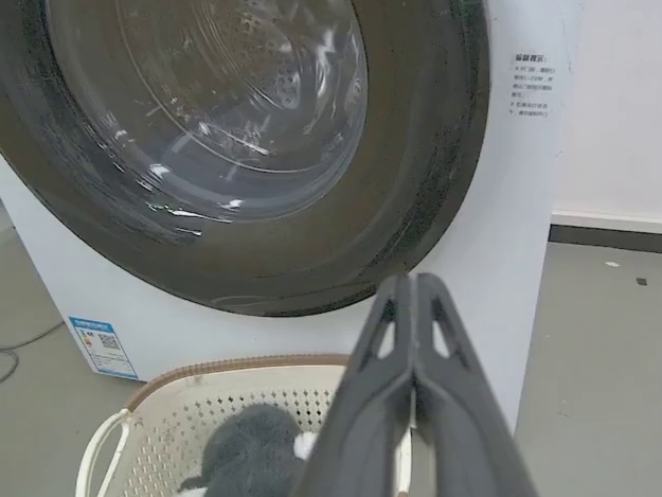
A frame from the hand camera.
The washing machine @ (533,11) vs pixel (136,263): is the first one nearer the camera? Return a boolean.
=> true
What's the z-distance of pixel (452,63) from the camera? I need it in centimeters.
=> approx. 34.5 cm
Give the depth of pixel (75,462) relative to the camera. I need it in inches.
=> approx. 28.2 in
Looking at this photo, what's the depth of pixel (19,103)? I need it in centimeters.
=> approx. 52.2 cm
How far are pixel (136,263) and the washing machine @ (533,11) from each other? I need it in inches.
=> approx. 17.7 in
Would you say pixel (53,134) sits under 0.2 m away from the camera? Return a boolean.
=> false
